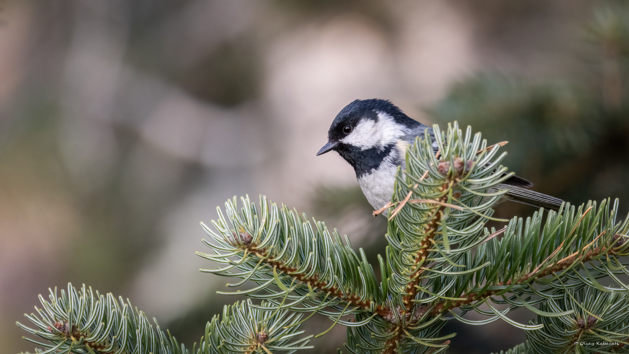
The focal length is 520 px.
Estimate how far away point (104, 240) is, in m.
0.281
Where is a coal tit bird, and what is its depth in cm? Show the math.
Pixel: (389, 146)
Endpoints: (330, 129), (558, 206)
Apparent span = sqrt((558 - 330)^2 + (206 - 129)^2) = 241 px
Real span: about 9.1 cm
Depth = focal length * real span / apparent span = 520 * 9.1 / 241 = 19.6 cm
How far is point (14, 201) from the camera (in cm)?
27.4
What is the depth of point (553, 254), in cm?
10.9
